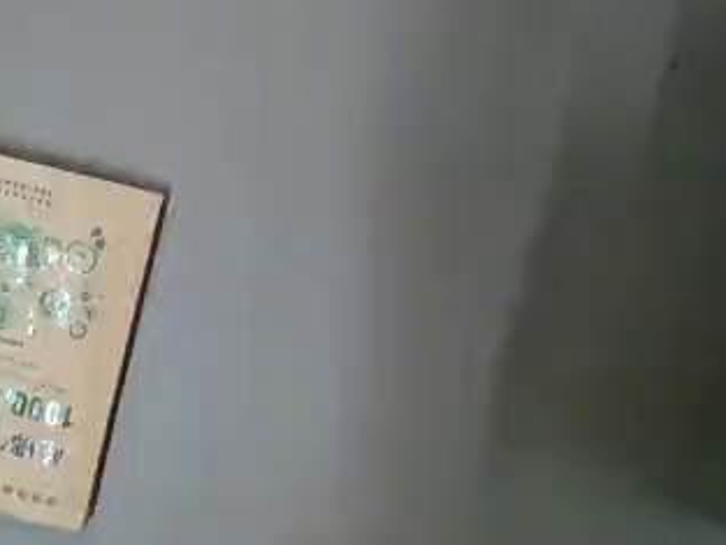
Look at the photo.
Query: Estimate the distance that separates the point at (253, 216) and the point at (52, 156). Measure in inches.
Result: The distance is about 5.3 inches.
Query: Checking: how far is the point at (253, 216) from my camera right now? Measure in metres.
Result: Close to 0.571 metres.
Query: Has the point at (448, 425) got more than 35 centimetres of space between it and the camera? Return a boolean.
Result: True
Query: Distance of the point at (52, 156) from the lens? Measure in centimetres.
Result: About 55.1 centimetres from the camera.
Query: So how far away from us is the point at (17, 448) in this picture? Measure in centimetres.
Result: Approximately 55.9 centimetres.
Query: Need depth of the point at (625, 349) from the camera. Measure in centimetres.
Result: Looks like 61.0 centimetres.
